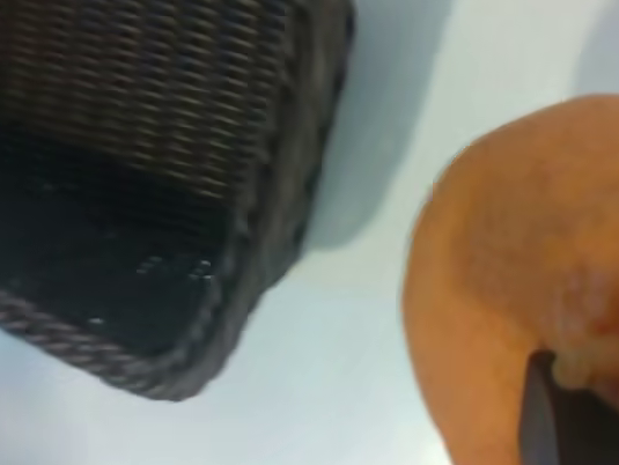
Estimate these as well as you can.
how far apart the basket located at (265, 231) and pixel (102, 299)
1: 6 cm
2: 10 cm
3: 16 cm

2

Which one's nearer, pixel (0, 74) or pixel (396, 361)?
1: pixel (396, 361)
2: pixel (0, 74)

1

is the camera less than 30 cm away from the basket located at (265, 231)
1: No
2: Yes

2

Please compute the straight-line distance between pixel (7, 198) and pixel (396, 361).
1: 22 cm
2: 13 cm

1

How much farther off is pixel (7, 198) than pixel (102, 299)? No need to be exact.

7 cm.

